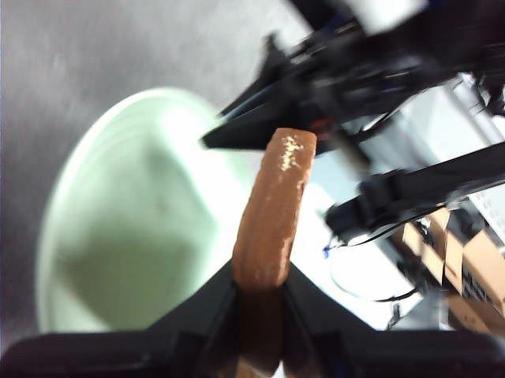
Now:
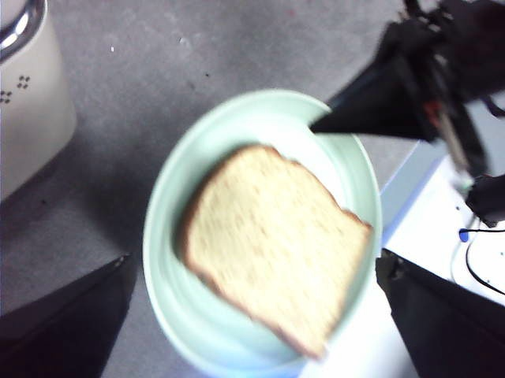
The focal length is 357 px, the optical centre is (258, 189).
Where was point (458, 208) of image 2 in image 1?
[320, 228]
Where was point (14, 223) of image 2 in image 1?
out of view
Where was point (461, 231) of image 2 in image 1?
[324, 249]
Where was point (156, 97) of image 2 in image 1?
[24, 110]
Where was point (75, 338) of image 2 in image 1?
on the gripper
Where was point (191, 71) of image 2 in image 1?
[66, 89]
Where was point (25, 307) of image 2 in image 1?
on the gripper
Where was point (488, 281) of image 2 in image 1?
[350, 290]
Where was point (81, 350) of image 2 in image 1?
on the gripper
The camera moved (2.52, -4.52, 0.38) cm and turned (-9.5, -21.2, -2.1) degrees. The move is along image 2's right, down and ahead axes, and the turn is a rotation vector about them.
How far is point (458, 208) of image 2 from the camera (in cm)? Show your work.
Same point in image 1: (320, 228)
Lens distortion: small
With the camera's turn undone = (320, 228) rotated by (9.5, 21.2, 2.1) degrees = (472, 175)
Disparity in y = 175 - 208 = -33 px
Pixels from centre = 175 - 189 = -14 px
Depth = (focal length * move down - pixels from centre * move ahead) / disparity = (357 * (-4.52) - (-14) * 0.38) / (-33) = (-1613.64 - (-5.32)) / (-33) = -1608.32 / (-33) = 48.7 cm
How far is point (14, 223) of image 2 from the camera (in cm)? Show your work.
Same point in image 1: out of view, so can't triangulate
Depth by eye ≈ 31.9 cm
